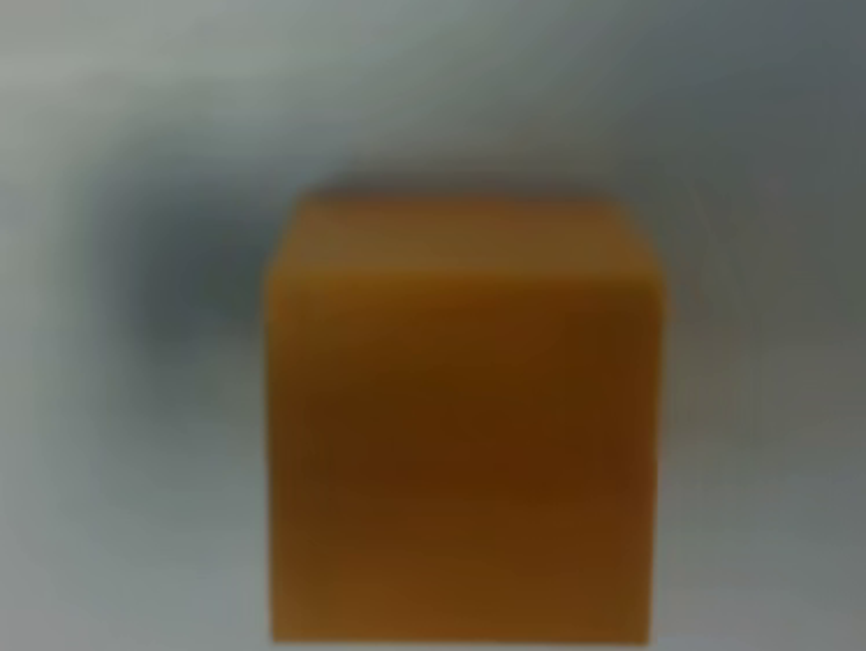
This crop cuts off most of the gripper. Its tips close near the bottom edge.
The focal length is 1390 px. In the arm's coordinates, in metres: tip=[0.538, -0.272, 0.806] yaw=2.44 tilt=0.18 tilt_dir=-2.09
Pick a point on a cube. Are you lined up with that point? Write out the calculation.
Cube: pixel (461, 413)
Going straight down, the gripper lands at: (409, 550)
Offset right in the picture ≈ 0.005 m
Offset up in the picture ≈ 0.014 m
Picture right, in the arm's axes = (cos(yaw), sin(yaw)) = (cos(2.44), sin(2.44)) = (-0.764, 0.645)
Picture up, in the arm's axes = (-sin(yaw), cos(yaw)) = (-0.645, -0.764)
Move = offset right × picture right + offset up × picture up = 0.005 × (-0.764, 0.645) + 0.014 × (-0.645, -0.764) = (-0.013, -0.007) m
New position = tip + move = (0.538, -0.272) + (-0.013, -0.007) = (0.525, -0.279) m
Length of the move = √((-0.013)² + (-0.007)²) = 0.015 m
Lined up (within 0.02 m)? 0.015 < 0.02, so yes
